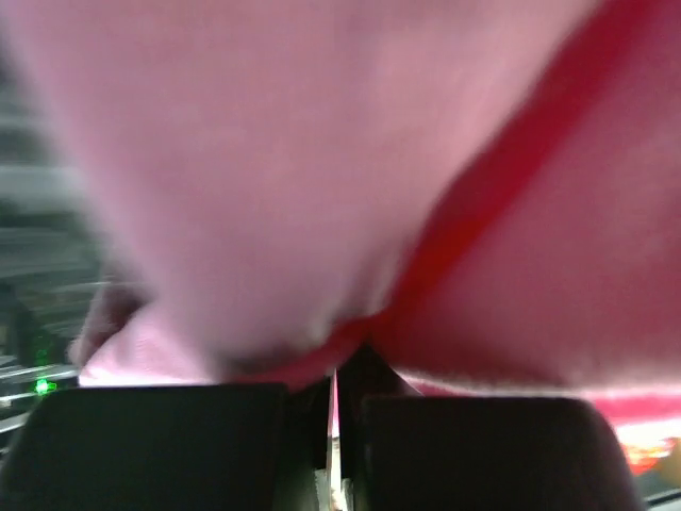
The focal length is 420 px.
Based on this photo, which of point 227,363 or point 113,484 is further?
point 227,363

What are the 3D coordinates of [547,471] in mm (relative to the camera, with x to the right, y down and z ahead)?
(15, 16, 31)

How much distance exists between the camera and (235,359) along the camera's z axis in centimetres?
9.9

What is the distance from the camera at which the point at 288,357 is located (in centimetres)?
9.4

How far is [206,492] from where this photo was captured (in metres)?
0.037

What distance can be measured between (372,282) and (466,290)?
0.021m

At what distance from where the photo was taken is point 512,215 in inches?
3.39

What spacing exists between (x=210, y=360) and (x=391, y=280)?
1.91 inches

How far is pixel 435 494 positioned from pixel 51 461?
0.102ft

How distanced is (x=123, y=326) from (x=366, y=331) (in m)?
0.064

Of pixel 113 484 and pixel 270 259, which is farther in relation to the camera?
pixel 270 259

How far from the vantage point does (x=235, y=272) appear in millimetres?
86

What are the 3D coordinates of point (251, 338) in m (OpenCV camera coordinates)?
(-0.021, 0.018, 0.095)

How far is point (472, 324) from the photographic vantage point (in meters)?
0.091

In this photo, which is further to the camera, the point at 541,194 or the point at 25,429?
the point at 541,194

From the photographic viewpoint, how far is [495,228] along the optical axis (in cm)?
8.7

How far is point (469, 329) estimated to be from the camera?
0.300 feet

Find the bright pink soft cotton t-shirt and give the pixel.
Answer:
(266, 160)
